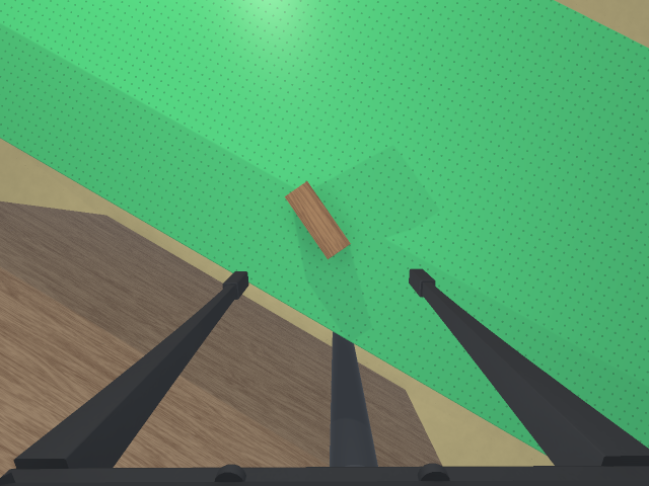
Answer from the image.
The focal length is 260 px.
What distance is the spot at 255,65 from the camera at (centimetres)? It's 45.5 cm away.
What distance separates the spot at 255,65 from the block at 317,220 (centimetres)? I'd say 31.2 cm.
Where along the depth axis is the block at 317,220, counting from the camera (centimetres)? The depth is 38.6 cm.
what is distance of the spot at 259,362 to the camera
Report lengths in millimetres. Roughly 894 mm from the viewpoint.
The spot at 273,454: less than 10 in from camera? no
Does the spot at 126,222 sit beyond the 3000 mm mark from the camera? no
